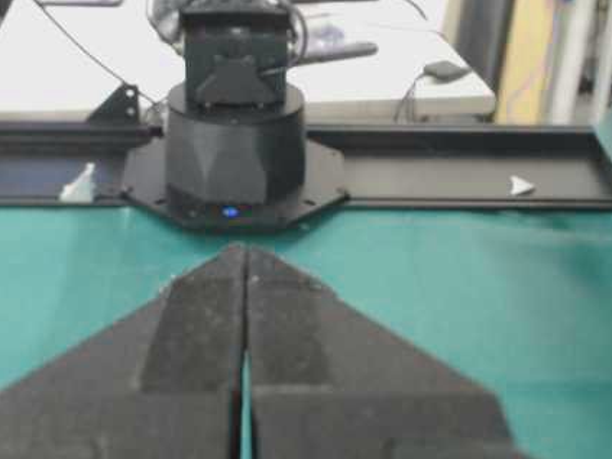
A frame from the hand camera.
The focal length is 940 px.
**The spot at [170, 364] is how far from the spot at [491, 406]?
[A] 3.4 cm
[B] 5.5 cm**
A

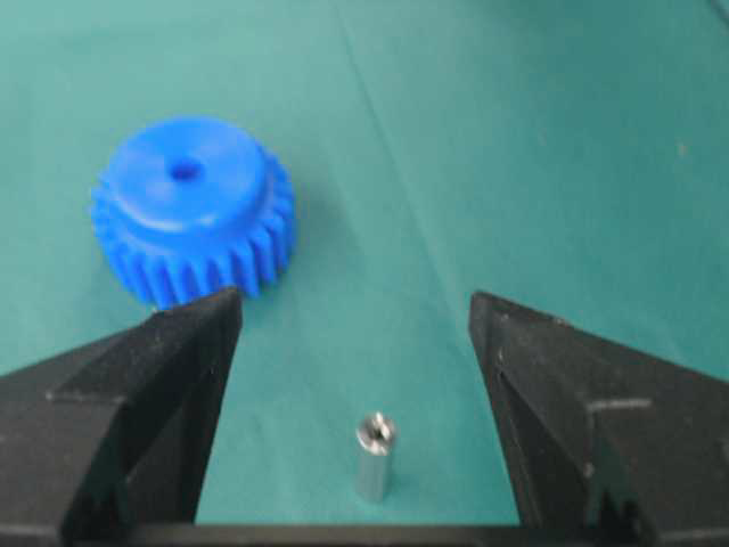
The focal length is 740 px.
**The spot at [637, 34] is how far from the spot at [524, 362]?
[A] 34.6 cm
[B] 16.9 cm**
A

